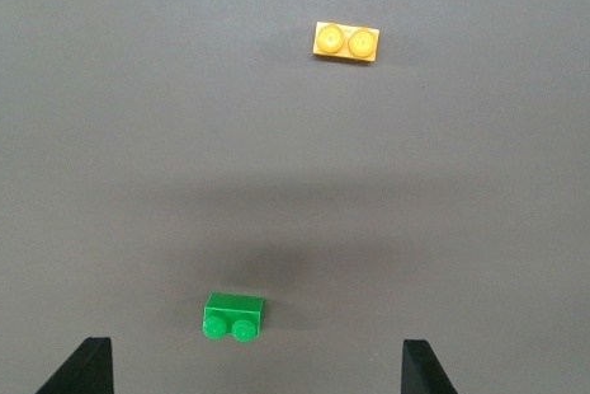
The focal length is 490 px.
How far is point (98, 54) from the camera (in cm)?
53.5
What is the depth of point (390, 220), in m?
0.557
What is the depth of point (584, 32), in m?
0.512
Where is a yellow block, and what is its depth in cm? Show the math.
Pixel: (335, 41)
Edges: (315, 38), (376, 46)
Apparent size = √((376 − 315)² + (46 − 38)²) = 62 px
Physical size ≈ 5.9 cm
Distance = focal length × physical size ÷ apparent size = 490 × 5.9 ÷ 62 = 46.6 cm
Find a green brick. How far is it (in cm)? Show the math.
Pixel: (234, 314)
Edges: (205, 314), (260, 320)
Apparent size = √((260 − 205)² + (320 − 314)²) = 55 px
Physical size ≈ 6.2 cm
Distance = focal length × physical size ÷ apparent size = 490 × 6.2 ÷ 55 = 55.2 cm
